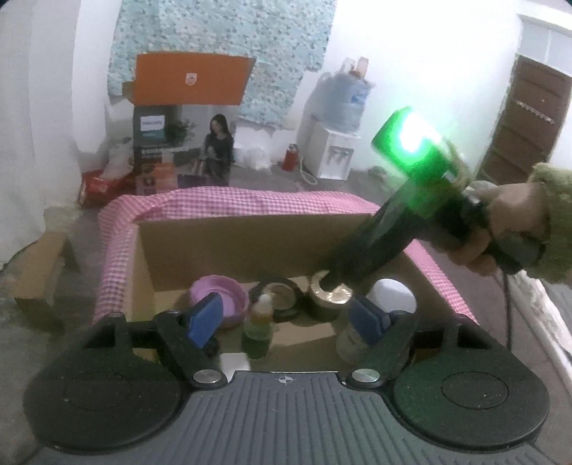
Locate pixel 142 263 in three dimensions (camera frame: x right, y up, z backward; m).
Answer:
(-0.148, -0.028, -0.247)

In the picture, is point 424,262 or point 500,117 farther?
point 500,117

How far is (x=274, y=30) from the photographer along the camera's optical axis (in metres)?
1.254

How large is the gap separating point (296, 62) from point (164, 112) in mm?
997

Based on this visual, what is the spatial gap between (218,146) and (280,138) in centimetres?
77.9

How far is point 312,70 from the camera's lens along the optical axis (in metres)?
1.481

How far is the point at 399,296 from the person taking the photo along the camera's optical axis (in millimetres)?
244

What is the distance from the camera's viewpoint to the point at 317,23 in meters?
1.266

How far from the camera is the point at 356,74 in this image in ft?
4.573

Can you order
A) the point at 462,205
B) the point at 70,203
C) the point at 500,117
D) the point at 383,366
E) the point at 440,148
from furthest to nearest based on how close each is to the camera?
1. the point at 500,117
2. the point at 70,203
3. the point at 462,205
4. the point at 440,148
5. the point at 383,366

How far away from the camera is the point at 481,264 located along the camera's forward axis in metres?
0.181

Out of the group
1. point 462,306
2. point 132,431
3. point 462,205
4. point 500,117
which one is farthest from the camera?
point 500,117

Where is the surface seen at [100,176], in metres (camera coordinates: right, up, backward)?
(-0.892, 0.285, -1.041)

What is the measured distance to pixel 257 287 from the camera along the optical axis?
33.7 cm

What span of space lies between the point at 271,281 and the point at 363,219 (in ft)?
0.488

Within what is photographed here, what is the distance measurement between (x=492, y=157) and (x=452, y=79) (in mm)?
1086

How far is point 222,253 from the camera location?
11.90 inches

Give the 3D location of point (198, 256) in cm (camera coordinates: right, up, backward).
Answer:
(-9.9, -2.3, -29.2)

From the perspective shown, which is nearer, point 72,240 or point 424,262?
point 424,262

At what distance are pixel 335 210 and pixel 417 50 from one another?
6.073 feet

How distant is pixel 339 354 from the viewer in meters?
0.290

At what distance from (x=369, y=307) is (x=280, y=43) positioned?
5.572 ft
